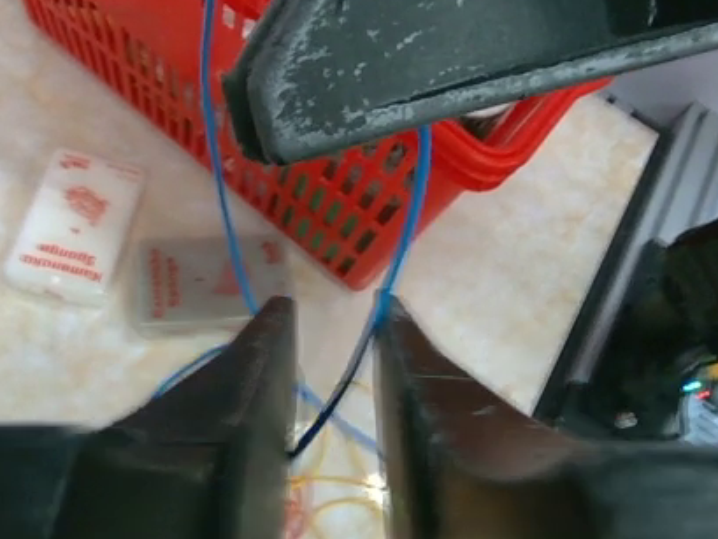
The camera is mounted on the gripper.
From this vantage point, how far off is the spot at (532, 183) in inches? Return JSON.
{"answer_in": 25.7}
So how far away from us is the spot at (580, 251) in this picture in inches? Return JSON.
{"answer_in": 24.9}
I need to know which of the spot at (143, 190) and the spot at (211, 473) is farther from the camera. Return JSON.
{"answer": "spot at (143, 190)"}
distance camera the spot at (703, 25)
Use inches. Return JSON.
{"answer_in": 4.1}
